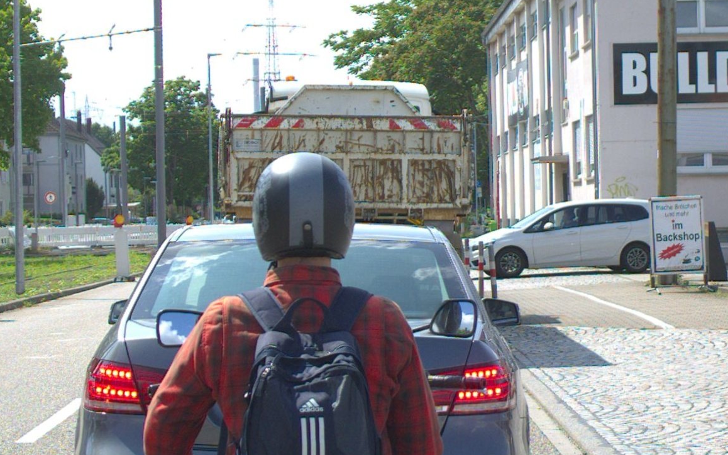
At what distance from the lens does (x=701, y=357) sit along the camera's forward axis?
20.8 m

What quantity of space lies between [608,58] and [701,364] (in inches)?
1266

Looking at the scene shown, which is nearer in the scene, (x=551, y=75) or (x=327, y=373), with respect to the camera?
(x=327, y=373)

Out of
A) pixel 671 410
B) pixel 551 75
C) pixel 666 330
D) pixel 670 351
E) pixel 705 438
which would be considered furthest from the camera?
pixel 551 75

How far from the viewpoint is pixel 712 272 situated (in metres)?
34.3

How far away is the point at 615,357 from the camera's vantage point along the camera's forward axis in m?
21.2

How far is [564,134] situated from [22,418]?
49.1 metres

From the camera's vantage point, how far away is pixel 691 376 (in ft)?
60.6

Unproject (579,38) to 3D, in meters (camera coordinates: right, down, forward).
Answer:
(5.91, -5.15, 59.18)

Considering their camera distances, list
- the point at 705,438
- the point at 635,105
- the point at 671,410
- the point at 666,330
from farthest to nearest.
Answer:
1. the point at 635,105
2. the point at 666,330
3. the point at 671,410
4. the point at 705,438

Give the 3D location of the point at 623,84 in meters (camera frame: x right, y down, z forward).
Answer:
(5.96, -3.27, 49.51)

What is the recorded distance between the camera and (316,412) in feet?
15.2

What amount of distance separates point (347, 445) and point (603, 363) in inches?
635

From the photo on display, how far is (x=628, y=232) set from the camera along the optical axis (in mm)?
46363

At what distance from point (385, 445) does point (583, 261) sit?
41.8 meters

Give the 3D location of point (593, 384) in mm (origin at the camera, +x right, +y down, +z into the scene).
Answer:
(1967, 1333, 18393)

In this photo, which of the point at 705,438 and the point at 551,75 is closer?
the point at 705,438

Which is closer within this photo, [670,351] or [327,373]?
[327,373]

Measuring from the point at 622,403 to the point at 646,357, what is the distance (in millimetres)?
4756

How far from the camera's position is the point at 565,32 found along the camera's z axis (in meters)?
63.7

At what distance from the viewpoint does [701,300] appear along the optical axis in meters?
31.2

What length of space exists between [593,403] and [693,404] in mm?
784

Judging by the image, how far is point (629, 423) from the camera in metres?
15.0
